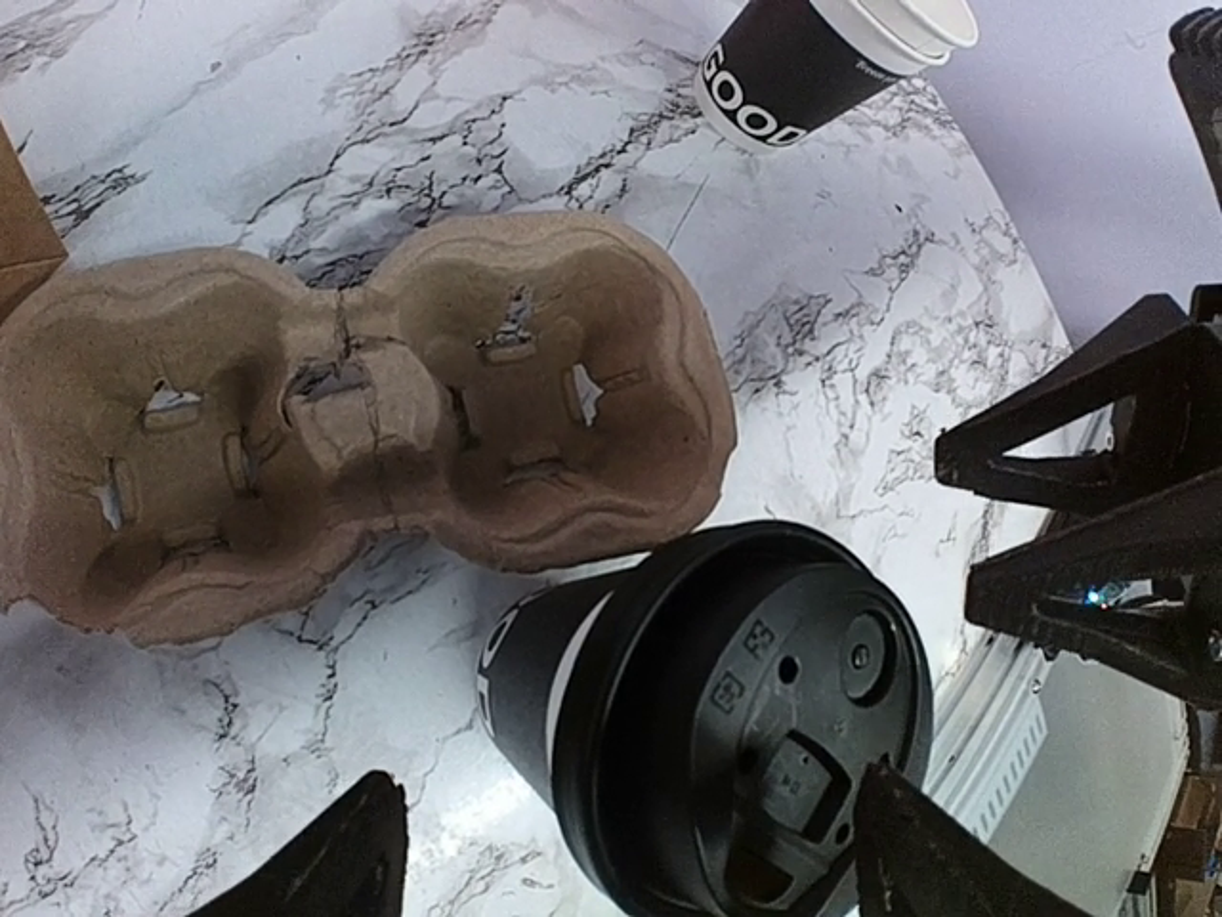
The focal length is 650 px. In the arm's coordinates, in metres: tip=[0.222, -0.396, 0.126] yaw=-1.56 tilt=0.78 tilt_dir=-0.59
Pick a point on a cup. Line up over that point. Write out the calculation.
Cup: at (697, 702)
Spot straight below the gripper: (614, 798)
Offset right in the image ≈ 0.008 m
Offset up in the image ≈ 0.017 m
Image right, in the arm's axes = (cos(yaw), sin(yaw)) = (cos(-1.56), sin(-1.56)) = (0.011, -1.000)
Image up, in the arm's axes = (-sin(yaw), cos(yaw)) = (1.000, 0.011)
Move = offset right * image right + offset up * image up = 0.008 * (0.011, -1.000) + 0.017 * (1.000, 0.011) = (0.017, -0.008) m
New position = tip + move = (0.222, -0.396) + (0.017, -0.008) = (0.239, -0.404) m
Length of the move = sqrt(0.017^2 + (-0.008)^2) = 0.019 m
Lined up before the move (within 0.02 m)? 0.019 < 0.02, so yes
